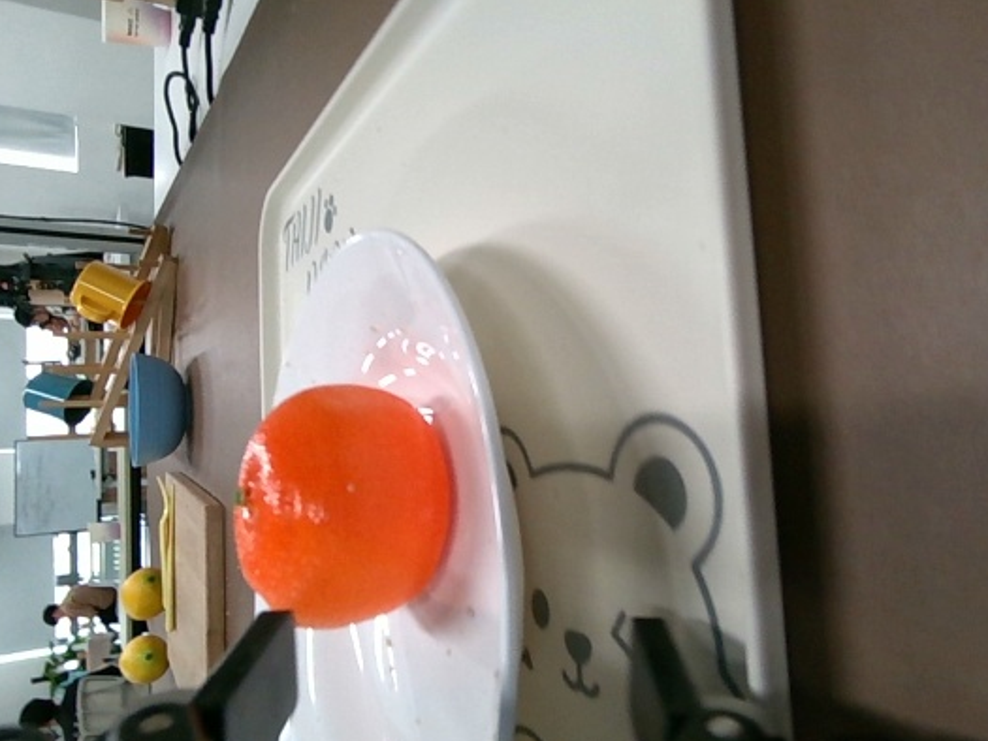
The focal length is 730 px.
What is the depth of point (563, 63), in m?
0.19
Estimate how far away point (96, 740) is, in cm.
11.4
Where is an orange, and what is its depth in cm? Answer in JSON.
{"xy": [347, 489], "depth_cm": 20.9}
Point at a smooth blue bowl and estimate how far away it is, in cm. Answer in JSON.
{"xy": [159, 399], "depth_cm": 81.7}
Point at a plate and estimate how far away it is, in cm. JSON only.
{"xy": [396, 738], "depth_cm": 25.3}
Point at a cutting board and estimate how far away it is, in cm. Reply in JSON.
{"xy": [196, 640], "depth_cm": 69.7}
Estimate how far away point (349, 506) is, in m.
0.21
